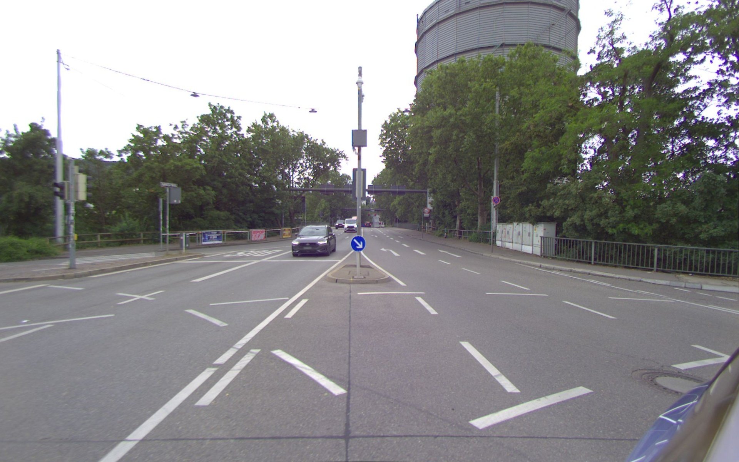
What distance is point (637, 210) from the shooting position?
49.6 ft

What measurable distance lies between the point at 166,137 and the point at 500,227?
83.0ft

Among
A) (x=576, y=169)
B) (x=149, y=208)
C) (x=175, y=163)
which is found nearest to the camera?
(x=576, y=169)

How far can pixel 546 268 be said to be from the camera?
569 inches

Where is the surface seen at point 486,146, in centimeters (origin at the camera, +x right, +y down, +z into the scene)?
(794, -499, 2487)

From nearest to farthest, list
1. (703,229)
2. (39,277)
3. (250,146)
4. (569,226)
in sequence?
(39,277) < (703,229) < (569,226) < (250,146)

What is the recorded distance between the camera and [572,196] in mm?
16945

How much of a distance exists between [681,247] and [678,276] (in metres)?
1.95

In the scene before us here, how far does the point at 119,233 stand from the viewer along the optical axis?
84.3ft

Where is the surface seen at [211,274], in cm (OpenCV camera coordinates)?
(-445, 135, 1110)

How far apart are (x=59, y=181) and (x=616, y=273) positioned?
18.9 meters

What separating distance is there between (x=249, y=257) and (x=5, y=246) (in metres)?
12.8

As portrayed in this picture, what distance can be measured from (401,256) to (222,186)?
2325 centimetres

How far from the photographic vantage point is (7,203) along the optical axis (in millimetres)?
21665

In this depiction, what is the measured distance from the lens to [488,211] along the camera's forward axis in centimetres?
3051

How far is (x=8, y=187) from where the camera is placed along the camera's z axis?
81.5ft

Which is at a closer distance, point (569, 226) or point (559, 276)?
point (559, 276)

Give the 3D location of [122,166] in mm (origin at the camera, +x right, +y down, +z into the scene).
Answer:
(-18065, -4286, 28461)

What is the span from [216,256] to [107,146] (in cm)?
1959

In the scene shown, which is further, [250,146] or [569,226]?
[250,146]

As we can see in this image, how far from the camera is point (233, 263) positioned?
14.3m

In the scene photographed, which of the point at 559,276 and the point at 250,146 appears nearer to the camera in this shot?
the point at 559,276

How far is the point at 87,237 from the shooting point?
26.1 meters
